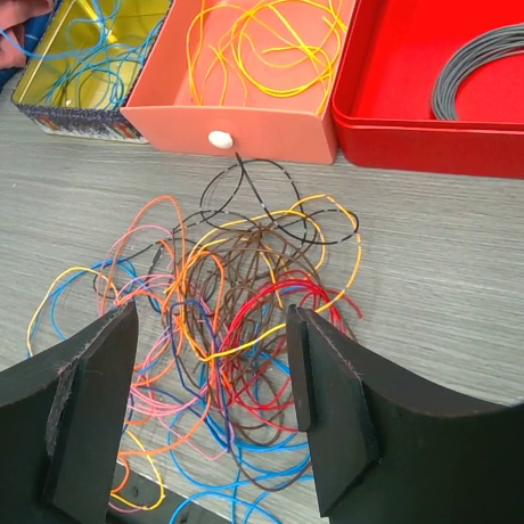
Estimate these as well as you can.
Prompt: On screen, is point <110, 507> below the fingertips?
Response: yes

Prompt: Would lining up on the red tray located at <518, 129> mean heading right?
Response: yes

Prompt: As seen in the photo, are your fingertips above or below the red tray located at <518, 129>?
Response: below

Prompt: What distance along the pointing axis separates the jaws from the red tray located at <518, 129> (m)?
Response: 0.15

